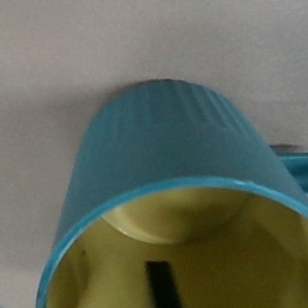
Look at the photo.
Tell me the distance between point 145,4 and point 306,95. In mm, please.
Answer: 75 mm
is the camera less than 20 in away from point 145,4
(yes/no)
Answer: yes
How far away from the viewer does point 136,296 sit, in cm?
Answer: 19.9 cm
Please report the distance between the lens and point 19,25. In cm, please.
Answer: 20.2 cm
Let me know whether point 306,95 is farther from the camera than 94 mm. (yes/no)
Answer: yes
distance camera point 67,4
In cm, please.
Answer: 19.9 cm
